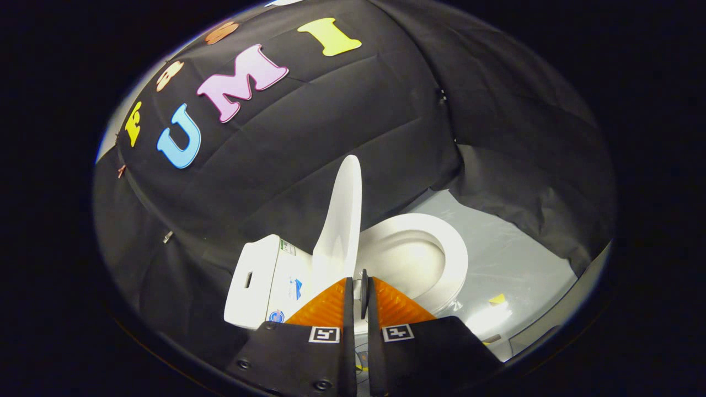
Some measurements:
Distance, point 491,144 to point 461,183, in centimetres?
Roughly 51.6 cm.
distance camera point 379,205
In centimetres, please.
Roughly 107.2 cm.
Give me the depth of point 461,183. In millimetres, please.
Roughly 1121 mm.
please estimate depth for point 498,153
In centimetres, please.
Roughly 62.9 cm.
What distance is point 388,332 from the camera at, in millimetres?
Roughly 63 mm.
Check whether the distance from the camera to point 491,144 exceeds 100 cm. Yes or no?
No.
